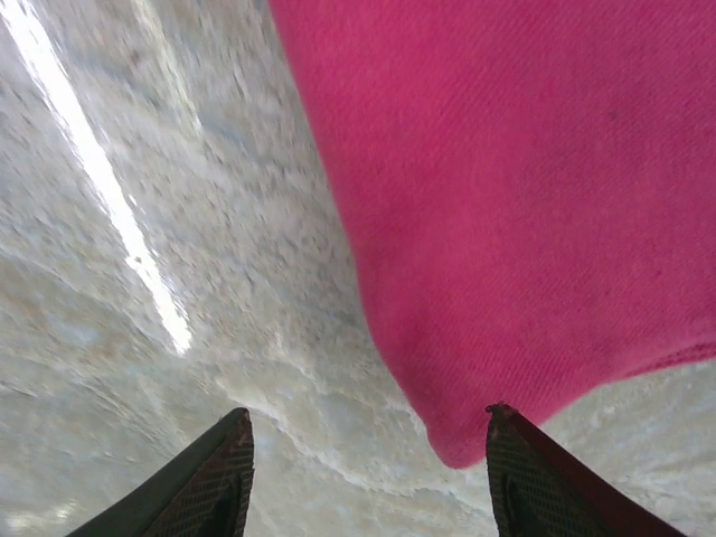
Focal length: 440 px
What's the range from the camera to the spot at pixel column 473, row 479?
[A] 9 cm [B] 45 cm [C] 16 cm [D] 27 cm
C
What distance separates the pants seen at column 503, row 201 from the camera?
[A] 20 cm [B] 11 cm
B
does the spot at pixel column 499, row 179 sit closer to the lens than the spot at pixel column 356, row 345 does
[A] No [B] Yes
B
